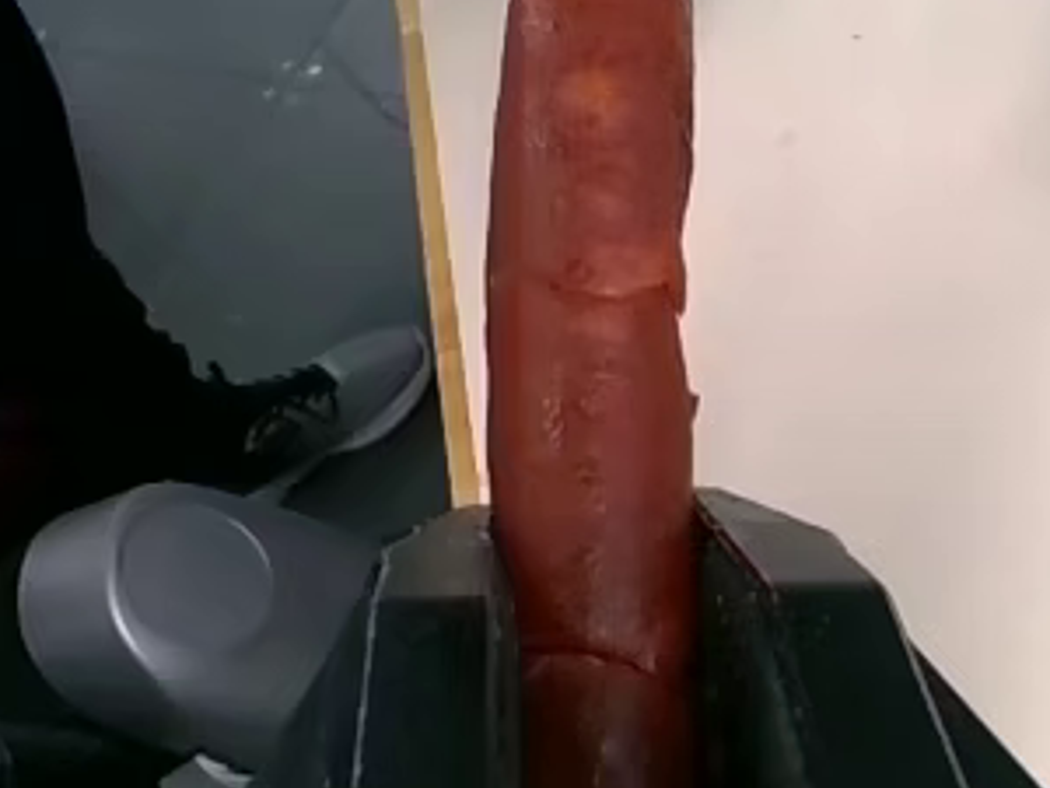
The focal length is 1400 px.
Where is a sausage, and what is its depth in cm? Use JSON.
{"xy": [593, 401], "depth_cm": 8.8}
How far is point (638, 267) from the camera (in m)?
0.094
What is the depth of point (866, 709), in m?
0.067
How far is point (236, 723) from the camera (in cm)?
43.9
